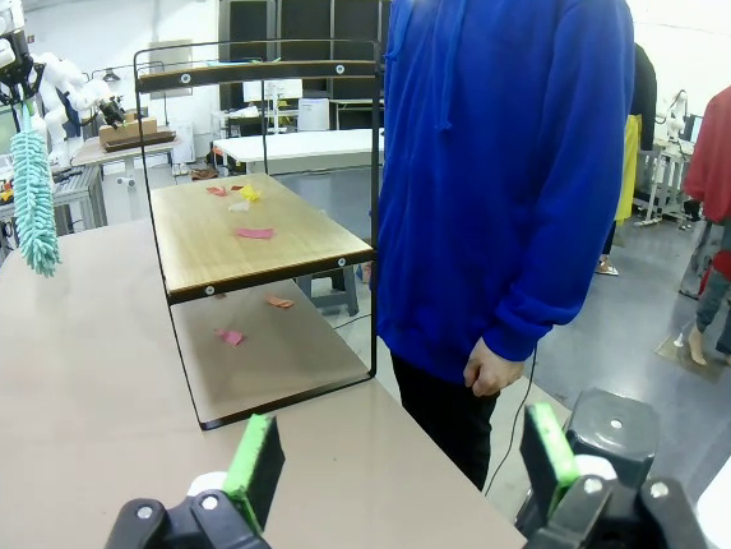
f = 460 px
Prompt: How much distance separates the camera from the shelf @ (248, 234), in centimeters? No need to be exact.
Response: 50 cm.

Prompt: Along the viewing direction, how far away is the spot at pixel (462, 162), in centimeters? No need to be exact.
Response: 54 cm.

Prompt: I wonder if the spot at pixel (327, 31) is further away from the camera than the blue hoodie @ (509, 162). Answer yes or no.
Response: Yes.

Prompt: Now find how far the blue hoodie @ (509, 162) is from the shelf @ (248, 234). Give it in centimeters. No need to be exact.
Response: 31 cm.

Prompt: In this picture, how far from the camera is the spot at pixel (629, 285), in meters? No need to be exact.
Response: 2.60 m.

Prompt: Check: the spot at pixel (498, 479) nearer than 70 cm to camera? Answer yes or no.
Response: No.

